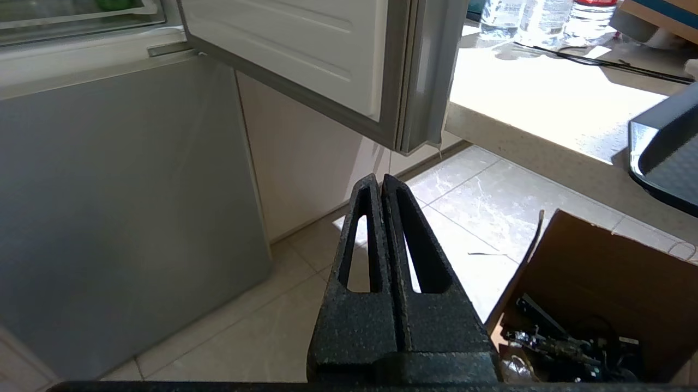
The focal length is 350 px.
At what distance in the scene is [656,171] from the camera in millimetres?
287

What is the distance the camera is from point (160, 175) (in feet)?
2.609

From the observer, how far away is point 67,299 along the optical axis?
2.760 ft

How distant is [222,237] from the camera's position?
1.006 meters

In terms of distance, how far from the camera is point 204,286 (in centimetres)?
105.6

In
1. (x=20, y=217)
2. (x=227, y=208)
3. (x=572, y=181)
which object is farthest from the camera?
(x=227, y=208)

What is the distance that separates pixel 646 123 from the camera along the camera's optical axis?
315 millimetres

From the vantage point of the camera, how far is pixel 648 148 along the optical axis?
291mm

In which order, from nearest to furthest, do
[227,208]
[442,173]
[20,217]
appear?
[20,217]
[227,208]
[442,173]

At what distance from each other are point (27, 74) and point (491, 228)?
4.714 ft

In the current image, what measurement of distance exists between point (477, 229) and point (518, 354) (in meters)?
0.555

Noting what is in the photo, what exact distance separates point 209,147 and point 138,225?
0.809ft

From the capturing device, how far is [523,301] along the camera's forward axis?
1059 millimetres

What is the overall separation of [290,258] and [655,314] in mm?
1089

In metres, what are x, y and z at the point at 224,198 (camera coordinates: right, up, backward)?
(-0.336, -0.004, -0.945)

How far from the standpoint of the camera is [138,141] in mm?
730

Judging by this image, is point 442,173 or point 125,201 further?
point 442,173

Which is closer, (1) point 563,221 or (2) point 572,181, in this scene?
(2) point 572,181

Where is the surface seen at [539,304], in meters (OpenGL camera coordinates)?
(0.571, -0.325, -1.067)

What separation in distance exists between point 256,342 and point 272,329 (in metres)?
0.059

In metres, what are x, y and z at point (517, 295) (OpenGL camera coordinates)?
(0.514, -0.304, -1.088)

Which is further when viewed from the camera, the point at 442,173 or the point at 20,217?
the point at 442,173

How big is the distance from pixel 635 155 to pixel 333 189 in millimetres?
1087
